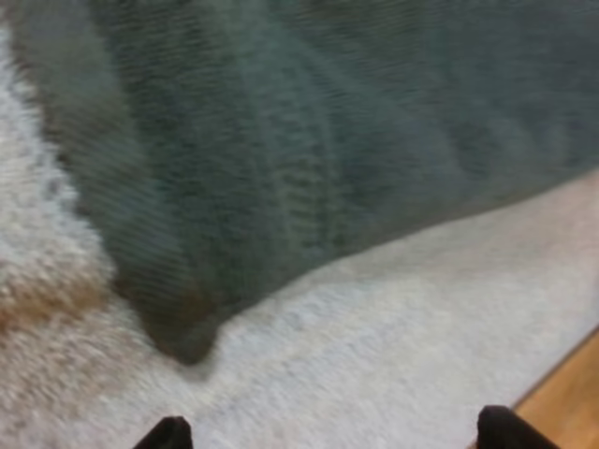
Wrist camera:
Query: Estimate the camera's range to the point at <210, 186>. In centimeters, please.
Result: 17.0
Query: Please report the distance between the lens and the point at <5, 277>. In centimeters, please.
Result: 13.5
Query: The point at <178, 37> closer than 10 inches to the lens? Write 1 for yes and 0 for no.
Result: 1
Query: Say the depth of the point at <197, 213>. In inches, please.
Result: 6.6
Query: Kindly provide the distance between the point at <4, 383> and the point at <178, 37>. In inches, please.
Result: 3.9
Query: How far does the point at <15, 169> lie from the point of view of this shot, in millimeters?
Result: 133
